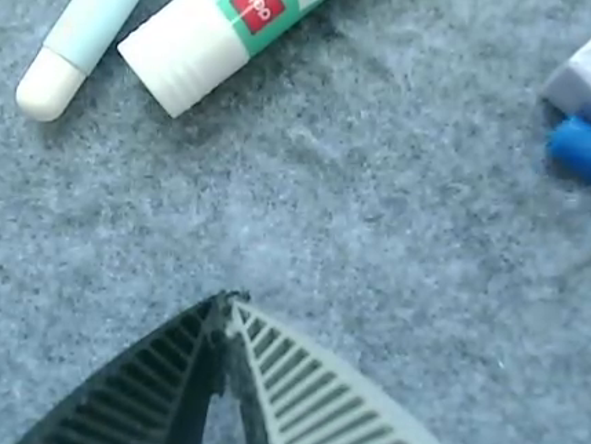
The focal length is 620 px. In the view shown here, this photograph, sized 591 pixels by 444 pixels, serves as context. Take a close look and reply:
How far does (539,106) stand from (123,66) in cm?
9.3

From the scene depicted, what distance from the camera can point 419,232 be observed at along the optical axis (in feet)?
0.446

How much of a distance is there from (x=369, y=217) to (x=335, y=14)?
4.6 cm

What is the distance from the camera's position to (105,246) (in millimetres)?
139

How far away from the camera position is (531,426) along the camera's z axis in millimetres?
132

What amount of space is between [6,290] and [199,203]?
0.162 feet

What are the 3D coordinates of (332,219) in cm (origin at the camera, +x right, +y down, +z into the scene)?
(0.8, 0.0, 13.7)

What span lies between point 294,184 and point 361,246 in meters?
0.020

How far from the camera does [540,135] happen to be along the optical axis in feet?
0.449

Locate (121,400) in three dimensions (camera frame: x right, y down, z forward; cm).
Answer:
(-2.7, 2.8, 9.5)

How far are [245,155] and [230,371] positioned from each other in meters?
0.049

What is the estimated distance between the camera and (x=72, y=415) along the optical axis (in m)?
0.091

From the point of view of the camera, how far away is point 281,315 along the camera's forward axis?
0.445 feet

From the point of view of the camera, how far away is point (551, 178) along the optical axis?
0.445 feet

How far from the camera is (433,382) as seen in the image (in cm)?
13.3

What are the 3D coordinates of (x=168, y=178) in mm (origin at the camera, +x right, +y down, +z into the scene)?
(-29, -10, 140)

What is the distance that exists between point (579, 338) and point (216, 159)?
0.085 metres

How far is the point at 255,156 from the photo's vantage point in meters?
0.139
